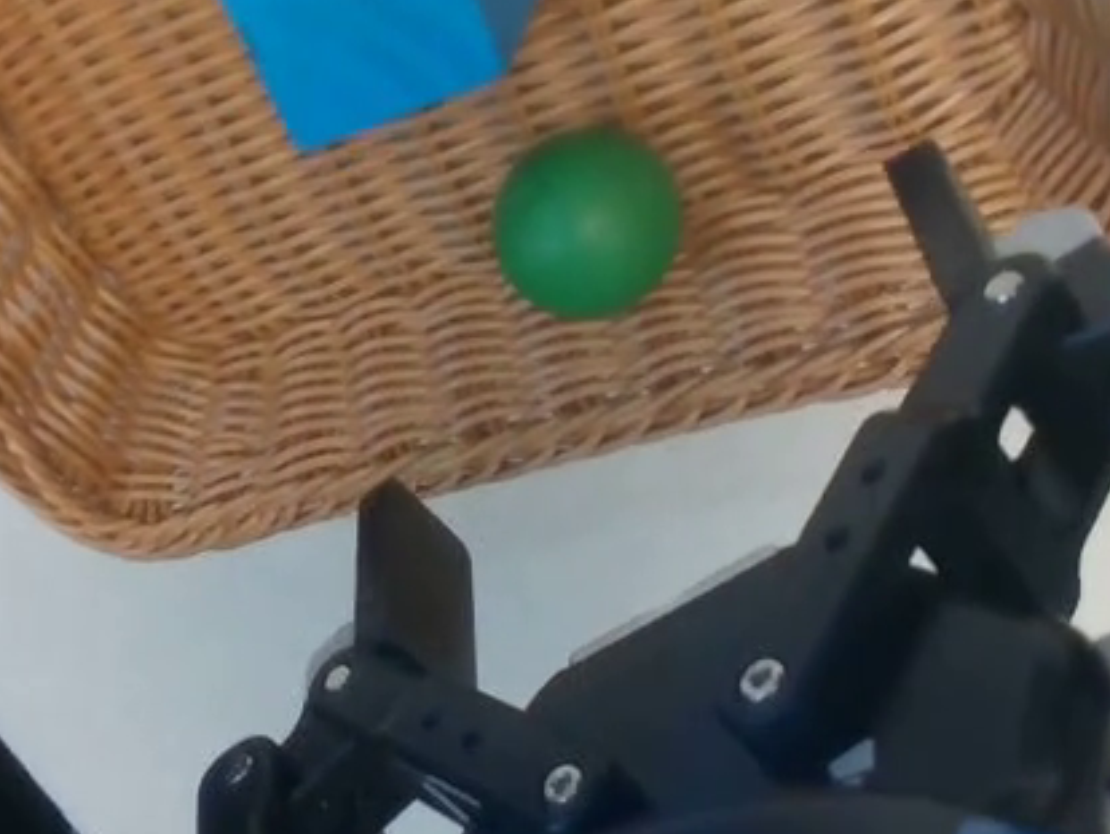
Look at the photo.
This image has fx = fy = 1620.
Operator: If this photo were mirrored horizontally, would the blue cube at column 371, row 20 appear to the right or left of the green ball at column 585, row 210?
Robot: right
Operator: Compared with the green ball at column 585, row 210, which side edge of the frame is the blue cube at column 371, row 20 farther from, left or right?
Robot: right
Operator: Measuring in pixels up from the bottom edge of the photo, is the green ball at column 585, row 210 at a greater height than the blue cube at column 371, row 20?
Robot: no
